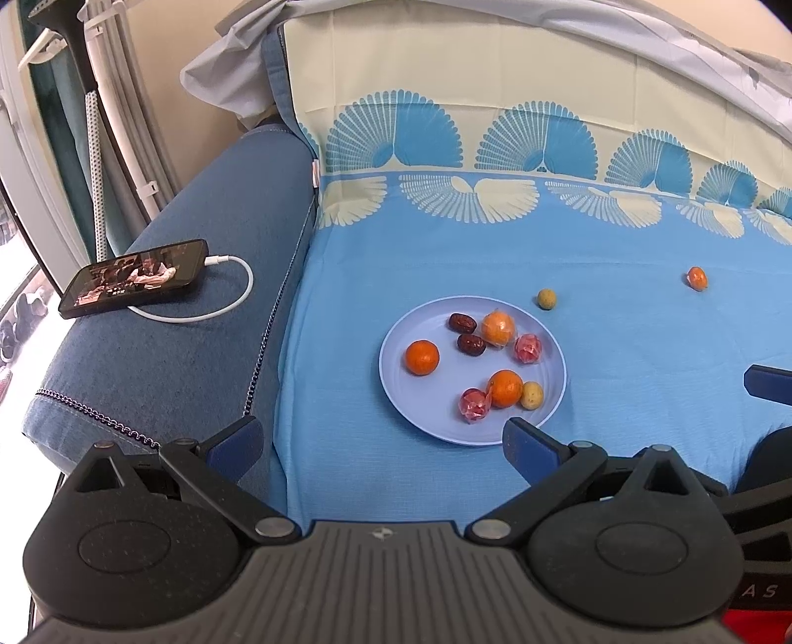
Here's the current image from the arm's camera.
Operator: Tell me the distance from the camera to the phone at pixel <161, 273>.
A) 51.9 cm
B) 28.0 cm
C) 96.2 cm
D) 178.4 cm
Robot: B)
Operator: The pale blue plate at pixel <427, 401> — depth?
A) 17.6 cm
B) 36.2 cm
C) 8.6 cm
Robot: B)
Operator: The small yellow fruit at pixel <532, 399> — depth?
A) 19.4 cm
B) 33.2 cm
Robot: B)
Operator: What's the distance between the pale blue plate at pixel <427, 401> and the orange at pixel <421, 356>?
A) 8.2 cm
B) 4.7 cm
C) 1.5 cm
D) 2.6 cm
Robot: B)
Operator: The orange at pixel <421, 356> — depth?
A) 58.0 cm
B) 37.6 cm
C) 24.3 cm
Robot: B)
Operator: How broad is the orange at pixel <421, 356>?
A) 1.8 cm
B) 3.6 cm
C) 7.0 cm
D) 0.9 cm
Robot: B)
